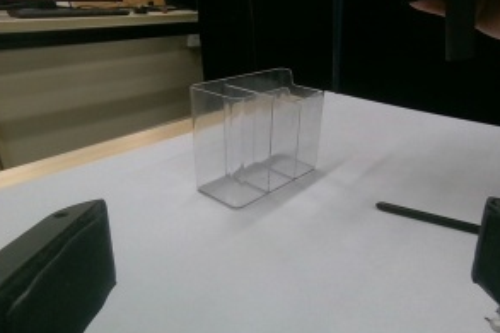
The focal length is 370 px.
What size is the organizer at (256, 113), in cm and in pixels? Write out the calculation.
Physical size: about 12.4 cm
Edges: (255, 74), (264, 194)
Size in the image = sqrt((264 - 255)^2 + (194 - 74)^2) = 120 px
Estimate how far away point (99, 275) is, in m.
0.083
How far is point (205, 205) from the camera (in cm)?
33.8
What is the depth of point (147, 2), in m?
2.049
